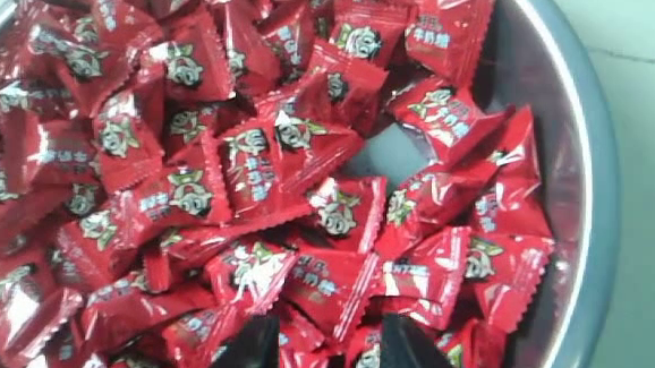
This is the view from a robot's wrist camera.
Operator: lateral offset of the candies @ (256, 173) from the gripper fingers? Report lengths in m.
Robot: 0.023 left
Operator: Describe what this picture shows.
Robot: A round metal bowl filled with candies in shiny red wrappers sits on a pale surface, with dark gripper tips visible at the bottom edge.
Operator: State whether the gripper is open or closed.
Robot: Open
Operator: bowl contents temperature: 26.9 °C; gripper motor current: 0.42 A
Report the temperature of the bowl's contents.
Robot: 26.9 °C
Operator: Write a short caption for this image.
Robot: Red-wrapped candies in a metal bowl
